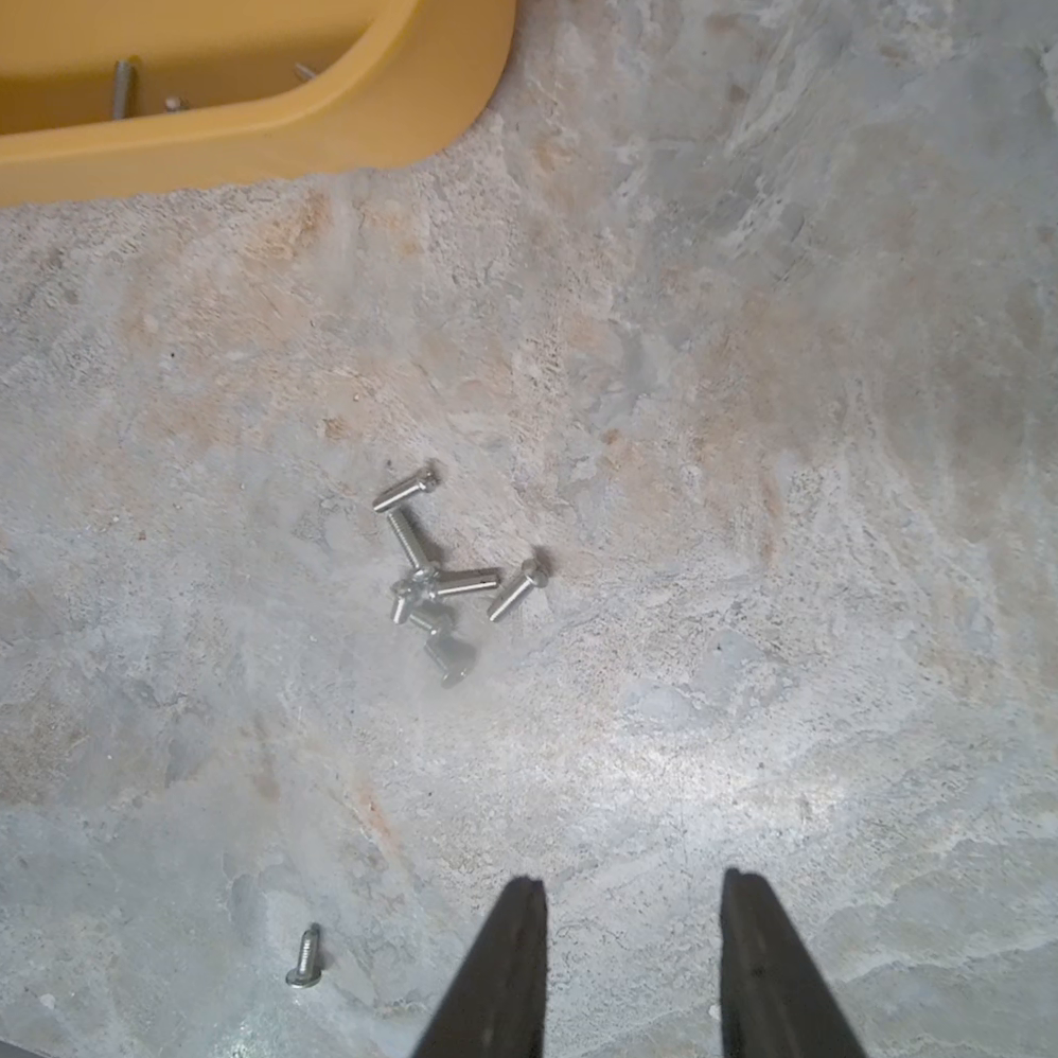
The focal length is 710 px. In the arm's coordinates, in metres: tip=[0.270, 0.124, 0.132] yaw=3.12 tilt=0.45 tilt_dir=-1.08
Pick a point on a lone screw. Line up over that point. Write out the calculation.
Lone screw: pixel (306, 959)
Spot straight below the gripper: (733, 649)
Offset right in the image ~ -0.154 m
Offset up in the image ~ -0.120 m
Image right, in the arm's axes = (cos(yaw), sin(yaw)) = (cos(3.12), sin(3.12)) = (-1.000, 0.022)
Image up, in the arm's axes = (-sin(yaw), cos(yaw)) = (-0.022, -1.000)
Move = offset right * image right + offset up * image up = -0.154 * (-1.000, 0.022) + (-0.120) * (-0.022, -1.000) = (0.157, 0.117) m
Target = tip + move = (0.270, 0.124) + (0.157, 0.117) = (0.427, 0.241) m
Length of the move = sqrt(0.157**2 + 0.117**2) = 0.196 m
Lined up already (within 0.02 m)? 0.196 >= 0.02, so no
